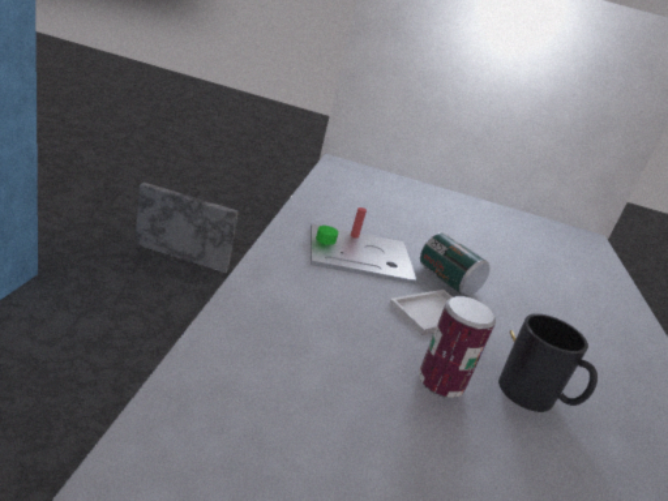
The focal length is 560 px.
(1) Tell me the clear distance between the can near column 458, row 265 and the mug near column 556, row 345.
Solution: 183 millimetres.
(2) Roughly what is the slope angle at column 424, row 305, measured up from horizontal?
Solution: 1 deg.
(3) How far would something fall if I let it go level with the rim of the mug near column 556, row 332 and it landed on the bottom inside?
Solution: 99 millimetres.
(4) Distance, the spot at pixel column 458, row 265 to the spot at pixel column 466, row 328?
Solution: 298 millimetres.
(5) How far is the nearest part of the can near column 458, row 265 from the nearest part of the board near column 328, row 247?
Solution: 17 millimetres.
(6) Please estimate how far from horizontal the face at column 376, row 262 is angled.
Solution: 1 deg.
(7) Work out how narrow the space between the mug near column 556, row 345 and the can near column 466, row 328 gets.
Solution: 54 millimetres.
